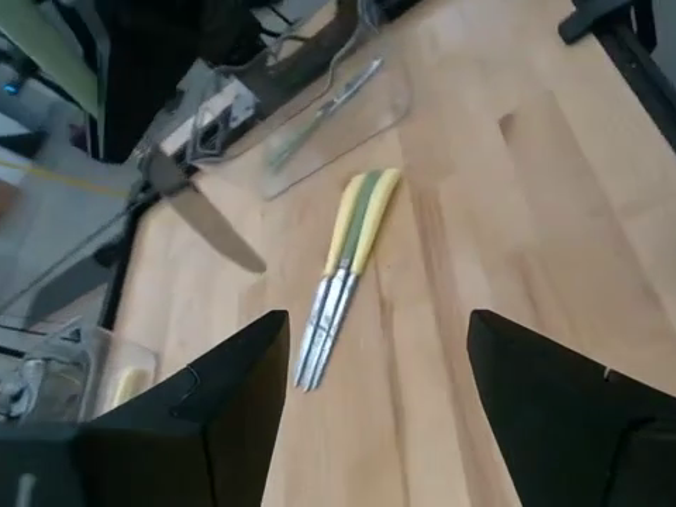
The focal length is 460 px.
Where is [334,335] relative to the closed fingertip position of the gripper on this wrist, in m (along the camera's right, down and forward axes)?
(-0.013, 0.054, 0.300)

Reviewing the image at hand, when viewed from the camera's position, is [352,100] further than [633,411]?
Yes

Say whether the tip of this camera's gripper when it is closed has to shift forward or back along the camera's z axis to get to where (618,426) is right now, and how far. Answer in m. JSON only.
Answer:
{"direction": "back", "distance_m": 0.051}

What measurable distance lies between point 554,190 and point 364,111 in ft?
0.875

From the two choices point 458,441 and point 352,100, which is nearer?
point 458,441

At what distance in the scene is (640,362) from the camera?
25.2 centimetres

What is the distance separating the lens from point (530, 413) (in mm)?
79

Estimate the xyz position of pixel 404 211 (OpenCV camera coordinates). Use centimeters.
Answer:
(6.2, -3.8, 42.2)

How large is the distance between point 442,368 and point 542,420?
26.2cm

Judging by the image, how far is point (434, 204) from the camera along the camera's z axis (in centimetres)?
40.2

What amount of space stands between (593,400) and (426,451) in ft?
0.887

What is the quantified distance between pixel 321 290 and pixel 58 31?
11.69 inches

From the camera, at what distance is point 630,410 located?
0.061 m

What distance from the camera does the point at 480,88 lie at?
1.410 feet

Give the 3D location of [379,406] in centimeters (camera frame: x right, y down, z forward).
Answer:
(3.2, 11.7, 34.8)

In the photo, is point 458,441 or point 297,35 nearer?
point 458,441

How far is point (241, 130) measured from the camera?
71.0 centimetres

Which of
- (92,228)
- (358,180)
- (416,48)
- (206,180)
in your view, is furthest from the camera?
(92,228)

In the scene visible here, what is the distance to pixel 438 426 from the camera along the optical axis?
0.310 meters

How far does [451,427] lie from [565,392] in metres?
0.258

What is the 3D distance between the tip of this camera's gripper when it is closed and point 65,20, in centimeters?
21.9

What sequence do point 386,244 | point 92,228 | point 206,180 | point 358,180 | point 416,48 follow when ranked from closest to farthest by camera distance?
1. point 386,244
2. point 358,180
3. point 416,48
4. point 206,180
5. point 92,228

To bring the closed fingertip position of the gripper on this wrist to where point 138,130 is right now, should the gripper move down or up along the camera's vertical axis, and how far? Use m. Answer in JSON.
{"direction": "up", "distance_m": 0.082}

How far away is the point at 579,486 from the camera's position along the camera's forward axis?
0.066 m

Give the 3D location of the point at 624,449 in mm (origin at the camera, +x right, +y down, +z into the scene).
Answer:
(36, 25, 57)

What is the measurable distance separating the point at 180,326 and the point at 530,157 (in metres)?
0.458

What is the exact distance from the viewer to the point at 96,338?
2.237 ft
